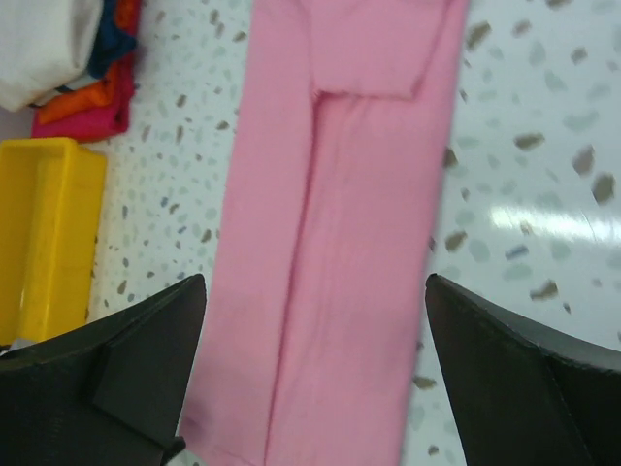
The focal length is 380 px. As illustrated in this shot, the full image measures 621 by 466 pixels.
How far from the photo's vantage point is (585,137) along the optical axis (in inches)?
10.56

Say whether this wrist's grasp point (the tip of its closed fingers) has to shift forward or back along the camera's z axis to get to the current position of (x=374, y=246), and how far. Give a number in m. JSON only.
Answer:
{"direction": "forward", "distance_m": 0.198}

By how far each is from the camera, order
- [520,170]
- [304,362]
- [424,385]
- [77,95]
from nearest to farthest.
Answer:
[520,170] < [424,385] < [304,362] < [77,95]

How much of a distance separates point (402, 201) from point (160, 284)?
1.107ft

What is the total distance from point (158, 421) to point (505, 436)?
0.090m

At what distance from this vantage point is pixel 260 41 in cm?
43.2

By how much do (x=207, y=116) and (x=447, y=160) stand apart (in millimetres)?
303

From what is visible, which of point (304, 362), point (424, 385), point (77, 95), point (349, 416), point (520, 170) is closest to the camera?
point (520, 170)

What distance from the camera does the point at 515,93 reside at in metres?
0.293

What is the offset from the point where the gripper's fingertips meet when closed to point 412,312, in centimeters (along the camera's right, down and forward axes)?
(8.2, 4.4, 17.6)

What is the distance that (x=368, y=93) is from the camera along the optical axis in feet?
1.169

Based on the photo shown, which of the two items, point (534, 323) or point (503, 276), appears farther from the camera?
point (503, 276)

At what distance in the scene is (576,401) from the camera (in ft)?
0.206

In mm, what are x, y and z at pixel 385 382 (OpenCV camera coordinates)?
(59, 126, 334)

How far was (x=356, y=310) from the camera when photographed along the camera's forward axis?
13.87 inches

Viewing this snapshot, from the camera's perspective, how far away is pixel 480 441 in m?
0.100

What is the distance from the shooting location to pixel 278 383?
15.46 inches

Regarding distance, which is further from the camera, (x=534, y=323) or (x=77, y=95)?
(x=77, y=95)

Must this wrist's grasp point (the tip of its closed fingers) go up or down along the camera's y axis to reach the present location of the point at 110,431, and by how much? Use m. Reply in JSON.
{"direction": "down", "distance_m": 0.024}

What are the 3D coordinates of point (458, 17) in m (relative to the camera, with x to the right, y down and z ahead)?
(0.118, -0.186, 0.319)

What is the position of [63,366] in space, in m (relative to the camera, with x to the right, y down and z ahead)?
(-0.045, 0.022, 0.067)

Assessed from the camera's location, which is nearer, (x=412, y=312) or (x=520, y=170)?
(x=520, y=170)

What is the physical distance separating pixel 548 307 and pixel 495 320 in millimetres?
218

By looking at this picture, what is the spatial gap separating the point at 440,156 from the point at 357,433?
255mm

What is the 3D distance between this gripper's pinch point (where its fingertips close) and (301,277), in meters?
0.238

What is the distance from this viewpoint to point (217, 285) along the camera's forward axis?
445mm
